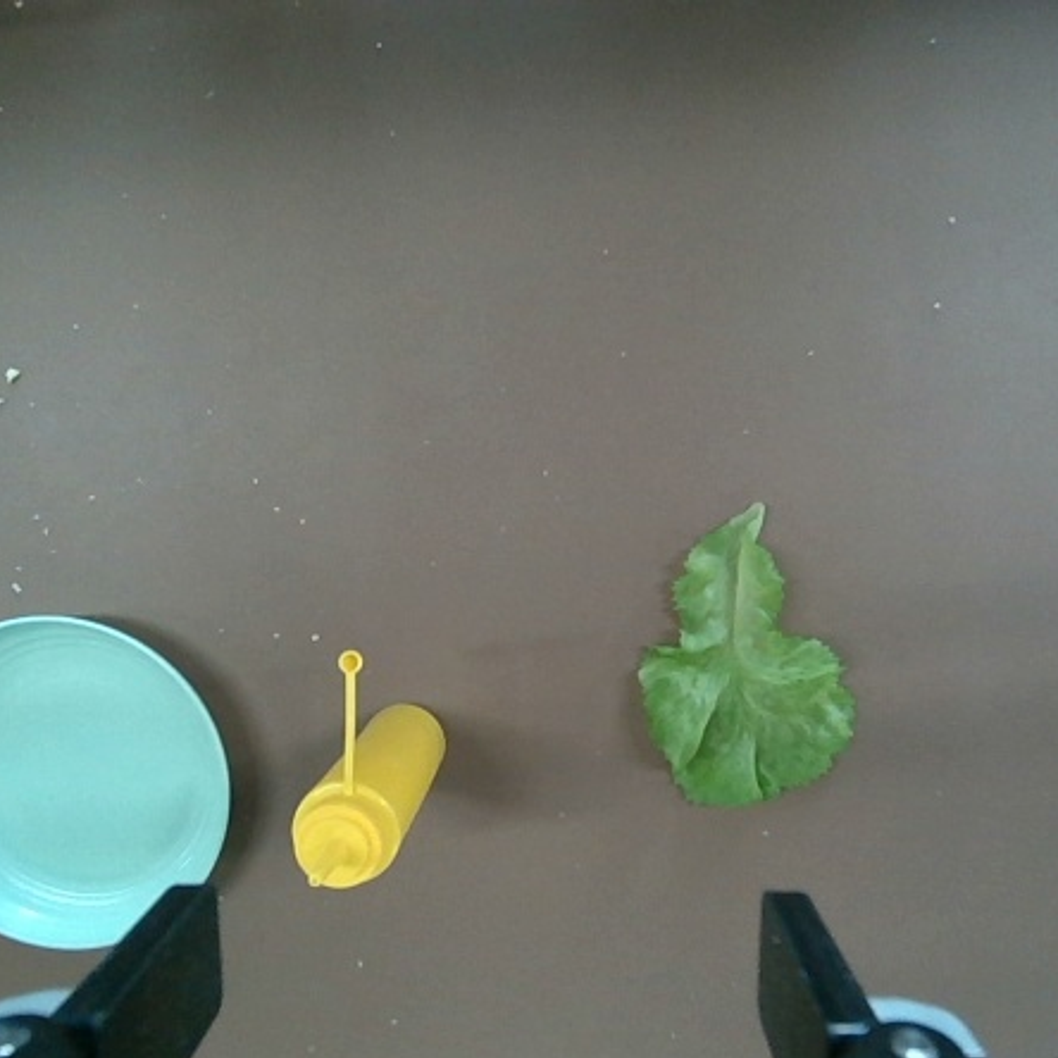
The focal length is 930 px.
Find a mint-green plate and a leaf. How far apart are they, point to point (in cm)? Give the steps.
Mint-green plate: at (58, 756), depth: about 54.2 cm
Leaf: at (751, 708), depth: about 52.4 cm
Gap in the image plane: about 40.7 cm
Depth gap = 54.2 - 52.4 = 1.8 cm
Distance = sqrt(gap in the image plane^2 + depth gap^2) = sqrt(40.7^2 + 1.8^2) = 40.7 cm
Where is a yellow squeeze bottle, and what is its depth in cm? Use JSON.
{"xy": [353, 820], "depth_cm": 39.0}
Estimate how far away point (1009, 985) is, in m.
0.548
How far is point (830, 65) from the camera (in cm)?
49.1
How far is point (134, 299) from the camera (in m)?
0.516
